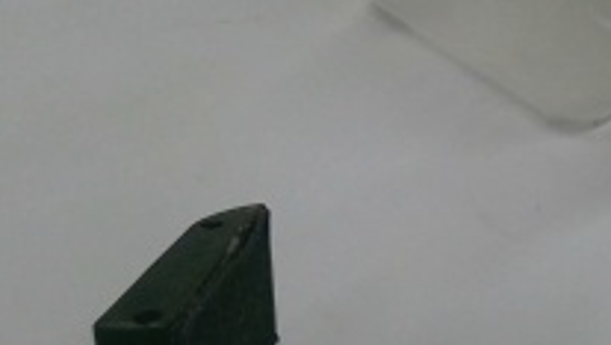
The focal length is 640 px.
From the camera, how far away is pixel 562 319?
17.9cm

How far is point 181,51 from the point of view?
28.2 cm

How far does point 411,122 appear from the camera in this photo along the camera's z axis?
24.2 cm

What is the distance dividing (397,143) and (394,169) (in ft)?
0.045

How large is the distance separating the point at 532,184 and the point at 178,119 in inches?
5.23

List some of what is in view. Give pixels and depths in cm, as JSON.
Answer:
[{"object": "tray", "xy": [574, 22], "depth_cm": 19.6}]

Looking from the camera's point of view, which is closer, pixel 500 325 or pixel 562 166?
pixel 500 325

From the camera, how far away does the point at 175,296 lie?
0.076 meters

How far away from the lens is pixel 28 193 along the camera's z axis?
0.232 metres

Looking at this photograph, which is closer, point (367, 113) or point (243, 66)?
point (367, 113)

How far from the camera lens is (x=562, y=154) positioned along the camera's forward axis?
22.5cm

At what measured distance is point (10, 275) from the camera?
209 mm

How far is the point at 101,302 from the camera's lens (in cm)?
19.9

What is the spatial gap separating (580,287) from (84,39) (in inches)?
8.81

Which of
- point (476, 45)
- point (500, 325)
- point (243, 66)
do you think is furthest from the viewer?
point (243, 66)

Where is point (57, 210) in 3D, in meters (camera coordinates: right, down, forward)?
(-0.079, 0.013, 0.225)

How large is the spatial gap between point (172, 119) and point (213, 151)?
0.025 metres

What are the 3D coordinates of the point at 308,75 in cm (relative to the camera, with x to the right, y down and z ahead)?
(0.2, -3.9, 26.6)
